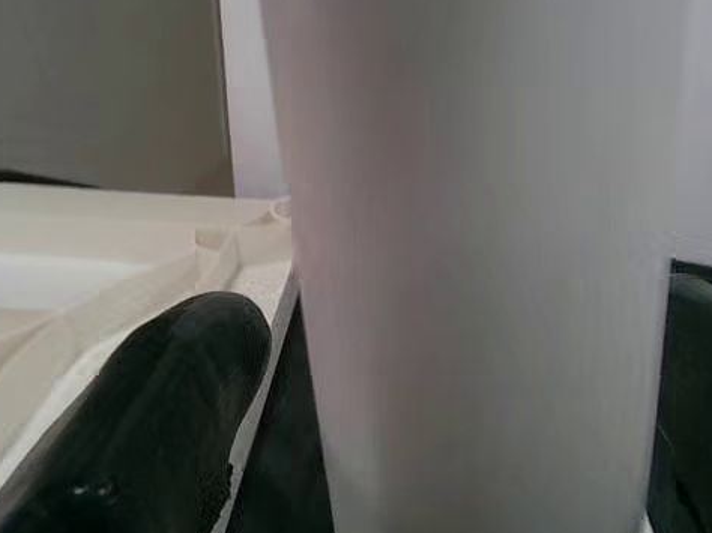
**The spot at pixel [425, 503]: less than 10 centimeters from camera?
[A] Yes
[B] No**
A

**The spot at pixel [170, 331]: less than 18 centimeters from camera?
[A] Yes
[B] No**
A

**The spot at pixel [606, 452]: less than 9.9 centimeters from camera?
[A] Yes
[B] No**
A

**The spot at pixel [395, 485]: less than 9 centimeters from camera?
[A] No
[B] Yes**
B

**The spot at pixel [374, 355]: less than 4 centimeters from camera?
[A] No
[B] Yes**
A

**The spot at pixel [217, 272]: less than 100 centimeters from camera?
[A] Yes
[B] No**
A

